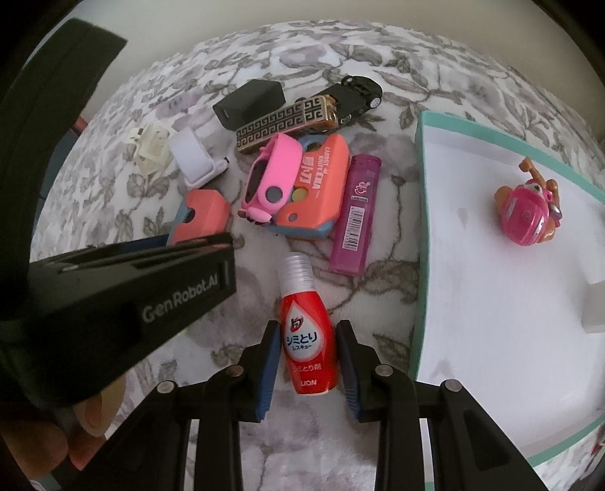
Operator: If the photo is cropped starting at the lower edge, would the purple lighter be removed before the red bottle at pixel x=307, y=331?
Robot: no
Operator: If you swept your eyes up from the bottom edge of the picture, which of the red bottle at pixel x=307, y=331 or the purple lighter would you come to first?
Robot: the red bottle
